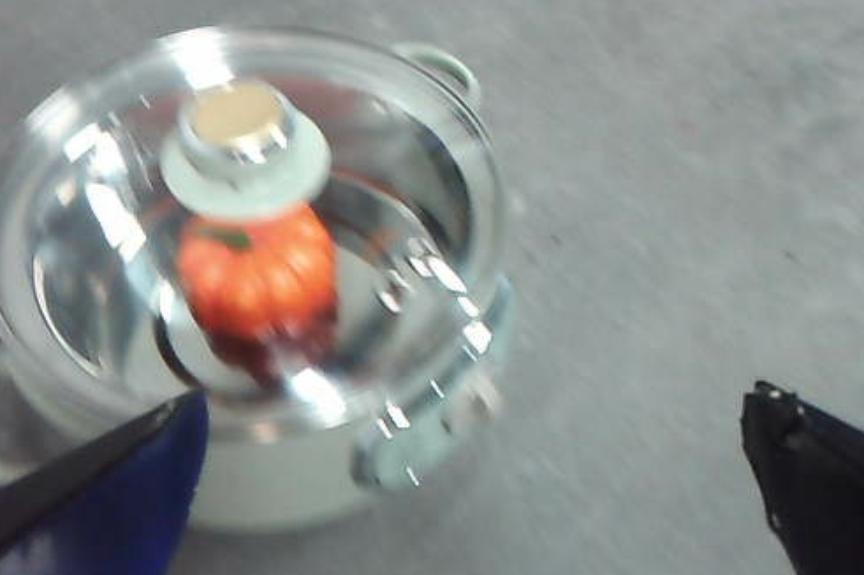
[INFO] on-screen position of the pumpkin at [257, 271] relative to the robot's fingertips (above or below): above
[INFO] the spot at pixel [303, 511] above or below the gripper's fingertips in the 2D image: below
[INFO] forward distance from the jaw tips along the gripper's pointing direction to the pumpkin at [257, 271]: 25.1 cm
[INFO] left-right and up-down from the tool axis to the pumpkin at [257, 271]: 10.9 cm left; 7.6 cm down
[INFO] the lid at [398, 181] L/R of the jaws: left
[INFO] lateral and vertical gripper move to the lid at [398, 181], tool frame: 4.7 cm left; 5.5 cm down
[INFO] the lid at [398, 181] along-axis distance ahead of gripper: 33.9 cm
